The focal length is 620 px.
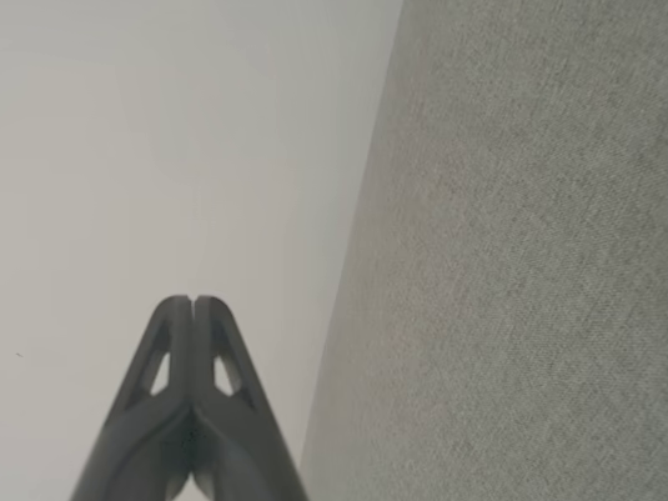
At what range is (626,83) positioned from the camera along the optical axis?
185 mm

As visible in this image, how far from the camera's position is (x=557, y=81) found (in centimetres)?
21.3

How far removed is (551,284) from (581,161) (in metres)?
0.041

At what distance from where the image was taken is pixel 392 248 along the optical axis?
0.361 meters

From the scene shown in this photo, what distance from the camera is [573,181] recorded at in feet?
0.675

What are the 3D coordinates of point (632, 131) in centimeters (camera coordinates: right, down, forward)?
(7.8, -3.2, 18.3)

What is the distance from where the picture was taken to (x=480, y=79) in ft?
0.855

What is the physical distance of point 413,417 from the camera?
32.9cm

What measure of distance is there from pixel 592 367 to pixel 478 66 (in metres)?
0.123

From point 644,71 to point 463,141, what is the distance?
0.099 meters

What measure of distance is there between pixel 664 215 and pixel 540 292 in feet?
0.187

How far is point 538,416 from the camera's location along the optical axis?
0.228 metres

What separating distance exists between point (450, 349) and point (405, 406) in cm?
6.7

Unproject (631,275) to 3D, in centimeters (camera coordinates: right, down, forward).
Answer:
(7.7, 0.6, 18.6)

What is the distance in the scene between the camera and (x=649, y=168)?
178 millimetres

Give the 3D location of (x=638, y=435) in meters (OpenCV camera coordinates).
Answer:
(0.078, 0.048, 0.187)

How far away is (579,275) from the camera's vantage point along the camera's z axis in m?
0.205
